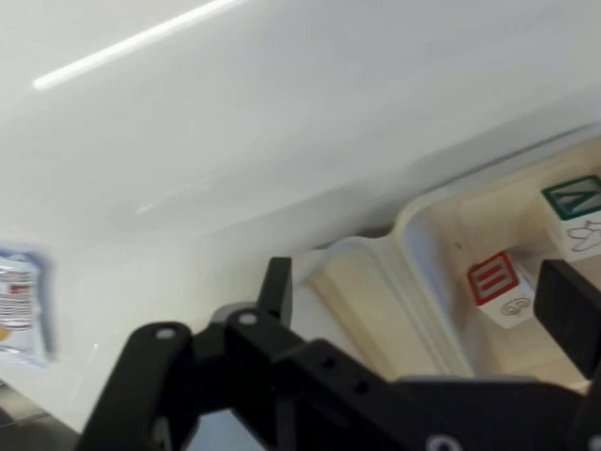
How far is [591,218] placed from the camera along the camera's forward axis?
227 mm

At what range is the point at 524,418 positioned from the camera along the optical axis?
0.272 ft

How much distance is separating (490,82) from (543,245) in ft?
0.380

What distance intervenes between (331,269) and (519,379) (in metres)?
0.178

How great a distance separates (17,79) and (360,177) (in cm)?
17.2

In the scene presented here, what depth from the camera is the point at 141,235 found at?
0.276 meters

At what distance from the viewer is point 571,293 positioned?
0.134 m

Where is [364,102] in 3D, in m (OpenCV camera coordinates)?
(0.032, -0.060, 0.224)

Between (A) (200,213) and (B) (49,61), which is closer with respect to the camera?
(B) (49,61)

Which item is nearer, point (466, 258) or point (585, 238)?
point (585, 238)

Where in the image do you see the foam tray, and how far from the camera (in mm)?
(482, 222), 267 mm

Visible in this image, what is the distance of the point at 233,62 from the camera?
214 mm

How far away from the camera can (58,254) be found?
0.936 ft

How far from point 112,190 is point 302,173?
104 millimetres

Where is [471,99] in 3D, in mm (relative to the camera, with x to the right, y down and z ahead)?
(84, -62, 223)

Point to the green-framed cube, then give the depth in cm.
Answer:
(585,217), 22.8 cm

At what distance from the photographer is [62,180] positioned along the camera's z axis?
0.834ft

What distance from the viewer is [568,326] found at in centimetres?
13.5

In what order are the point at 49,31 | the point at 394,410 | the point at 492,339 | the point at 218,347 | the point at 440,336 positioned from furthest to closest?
the point at 492,339, the point at 440,336, the point at 49,31, the point at 218,347, the point at 394,410
